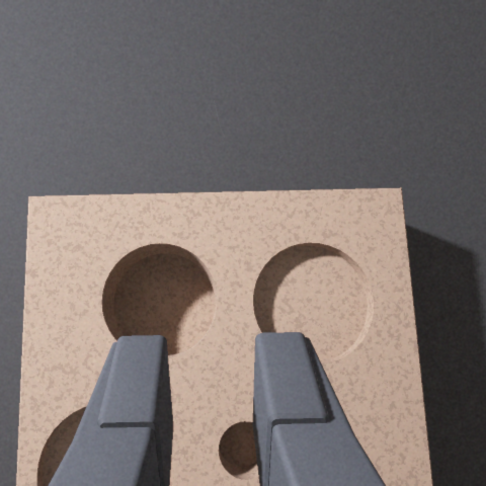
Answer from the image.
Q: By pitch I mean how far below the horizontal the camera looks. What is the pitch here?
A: 78 deg
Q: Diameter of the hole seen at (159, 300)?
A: 40 millimeters
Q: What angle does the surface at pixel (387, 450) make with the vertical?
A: 90 deg
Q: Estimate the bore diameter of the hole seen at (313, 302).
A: 42 millimeters
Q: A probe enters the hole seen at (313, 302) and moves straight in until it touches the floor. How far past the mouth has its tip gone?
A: 6 millimeters
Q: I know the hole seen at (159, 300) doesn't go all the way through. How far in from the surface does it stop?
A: 23 millimeters
